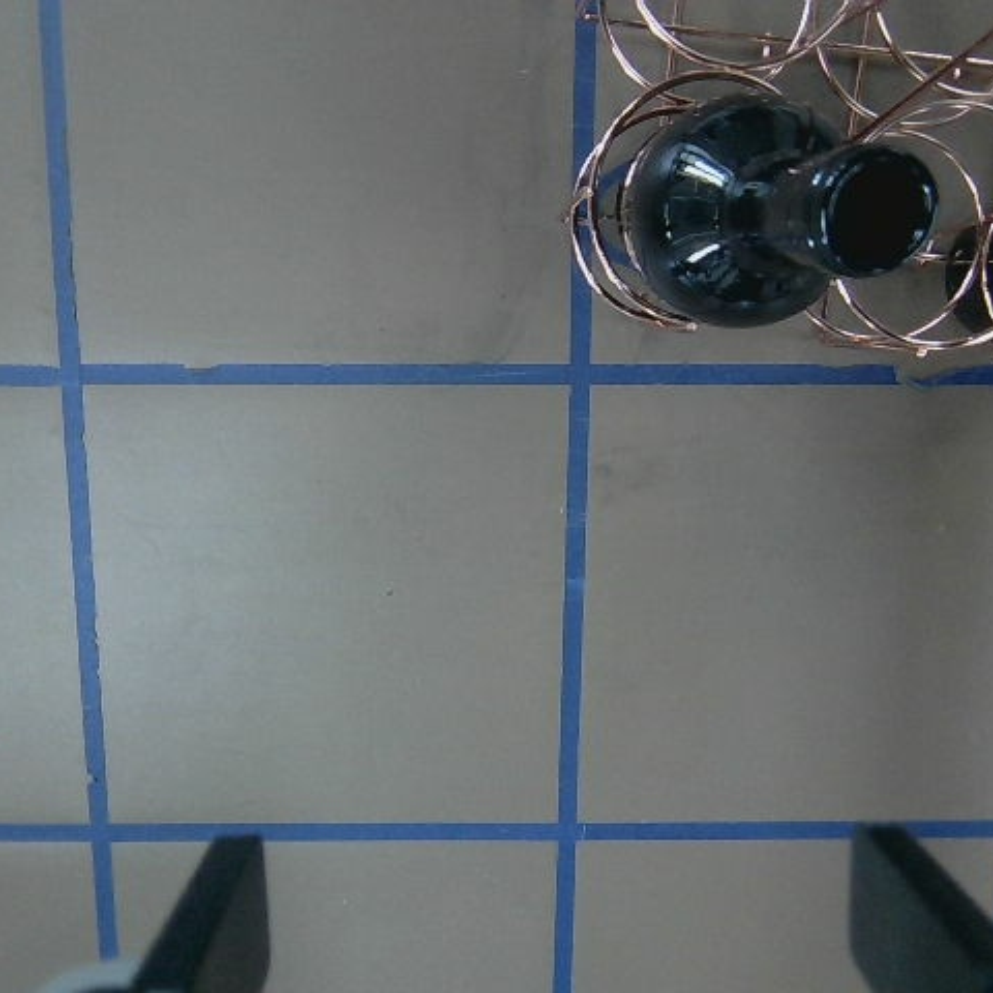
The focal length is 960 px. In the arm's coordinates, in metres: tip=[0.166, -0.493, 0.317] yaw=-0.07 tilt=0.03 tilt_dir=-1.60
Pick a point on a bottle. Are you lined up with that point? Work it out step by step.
Bottle: at (749, 201)
Where the gripper would land: (505, 538)
Offset right in the image ≈ 0.062 m
Offset up in the image ≈ 0.125 m
Image right, in the arm's axes = (cos(yaw), sin(yaw)) = (cos(-0.07), sin(-0.07)) = (0.998, -0.070)
Image up, in the arm's axes = (-sin(yaw), cos(yaw)) = (0.070, 0.998)
Move = offset right × image right + offset up × image up = 0.062 × (0.998, -0.070) + 0.125 × (0.070, 0.998) = (0.071, 0.120) m
Goal = tip + move = (0.166, -0.493) + (0.071, 0.120) = (0.237, -0.373) m
Distance to move = √(0.071² + 0.120²) = 0.139 m
Lined up (within 0.02 m)? 0.139 ≥ 0.02, so no
